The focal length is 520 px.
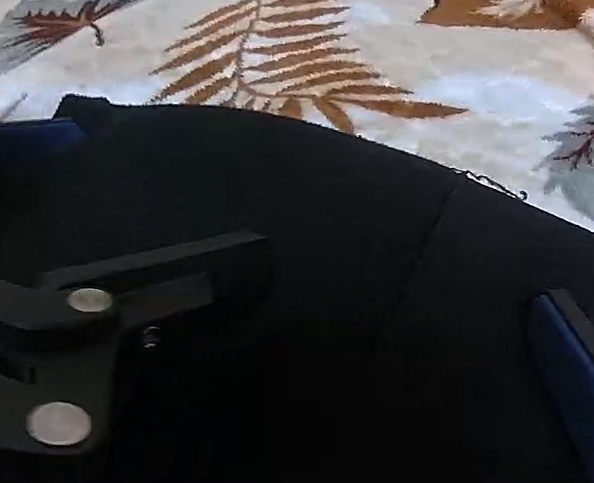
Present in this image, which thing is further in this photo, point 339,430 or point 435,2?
point 435,2

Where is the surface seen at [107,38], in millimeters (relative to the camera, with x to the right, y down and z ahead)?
(-116, -117, 276)

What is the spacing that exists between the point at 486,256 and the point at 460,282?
10 millimetres

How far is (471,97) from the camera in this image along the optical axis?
0.682 ft

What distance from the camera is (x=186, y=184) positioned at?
6.16 inches

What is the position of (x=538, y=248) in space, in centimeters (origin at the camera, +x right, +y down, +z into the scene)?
(6.4, 0.3, 12.7)

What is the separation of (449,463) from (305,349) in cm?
4.6

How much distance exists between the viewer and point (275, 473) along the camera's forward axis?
4.58 inches

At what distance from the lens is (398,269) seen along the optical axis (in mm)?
133

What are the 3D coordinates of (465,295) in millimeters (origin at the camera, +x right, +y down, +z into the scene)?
(42, 14, 126)

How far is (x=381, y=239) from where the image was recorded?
13.7cm

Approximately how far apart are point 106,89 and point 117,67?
2.1 centimetres

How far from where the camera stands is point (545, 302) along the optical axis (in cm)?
10.6

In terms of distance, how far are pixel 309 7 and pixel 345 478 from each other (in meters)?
0.251

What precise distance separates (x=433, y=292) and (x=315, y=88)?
4.91 inches

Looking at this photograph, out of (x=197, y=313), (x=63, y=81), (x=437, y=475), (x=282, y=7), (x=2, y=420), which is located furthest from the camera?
(x=282, y=7)

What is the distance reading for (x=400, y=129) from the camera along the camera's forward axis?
19.8cm

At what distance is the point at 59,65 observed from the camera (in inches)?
10.23

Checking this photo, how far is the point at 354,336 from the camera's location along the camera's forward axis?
128mm

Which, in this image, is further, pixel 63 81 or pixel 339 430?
pixel 63 81

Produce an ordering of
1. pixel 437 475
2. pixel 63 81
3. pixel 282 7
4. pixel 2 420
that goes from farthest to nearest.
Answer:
pixel 282 7, pixel 63 81, pixel 437 475, pixel 2 420

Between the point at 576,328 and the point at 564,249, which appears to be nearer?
the point at 576,328

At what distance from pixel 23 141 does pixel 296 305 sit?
0.351 feet
